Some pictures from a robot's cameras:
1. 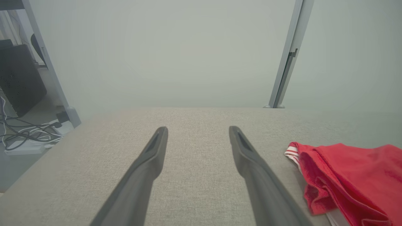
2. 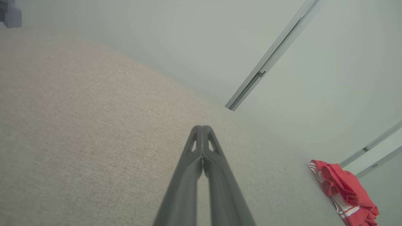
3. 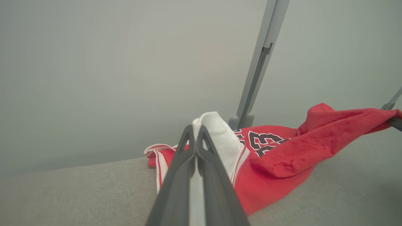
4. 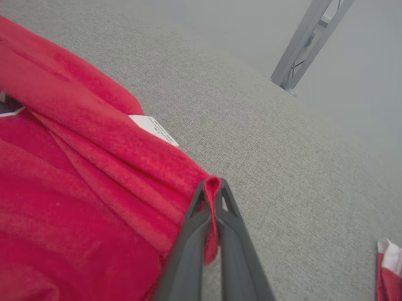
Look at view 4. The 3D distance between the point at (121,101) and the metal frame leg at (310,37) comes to 509mm.
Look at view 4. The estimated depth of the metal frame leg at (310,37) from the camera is 483mm.
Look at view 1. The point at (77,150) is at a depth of 287mm.
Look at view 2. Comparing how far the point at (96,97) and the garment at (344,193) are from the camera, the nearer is the point at (96,97).
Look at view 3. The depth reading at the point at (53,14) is 289mm.
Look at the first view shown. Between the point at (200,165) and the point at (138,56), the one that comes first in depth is the point at (200,165).
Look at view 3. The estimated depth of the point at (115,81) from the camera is 408mm.
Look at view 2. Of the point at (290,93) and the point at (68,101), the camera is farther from the point at (290,93).
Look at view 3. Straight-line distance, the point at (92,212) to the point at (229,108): 463mm.
